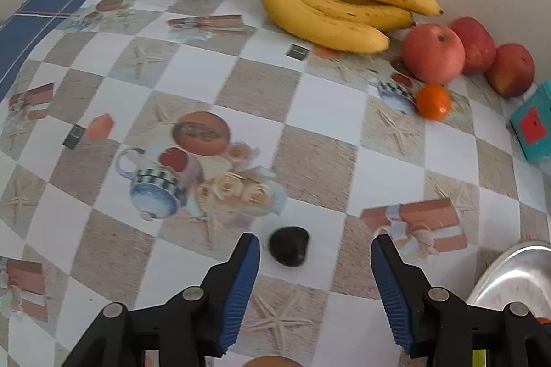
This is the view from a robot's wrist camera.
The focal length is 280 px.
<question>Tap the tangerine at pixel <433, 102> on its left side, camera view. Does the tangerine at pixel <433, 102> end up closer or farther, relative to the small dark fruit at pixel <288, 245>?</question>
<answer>Farther.</answer>
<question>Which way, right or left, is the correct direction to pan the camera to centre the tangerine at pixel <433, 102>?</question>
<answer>Right.</answer>
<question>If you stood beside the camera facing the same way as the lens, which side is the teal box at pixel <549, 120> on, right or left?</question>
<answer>Right.</answer>
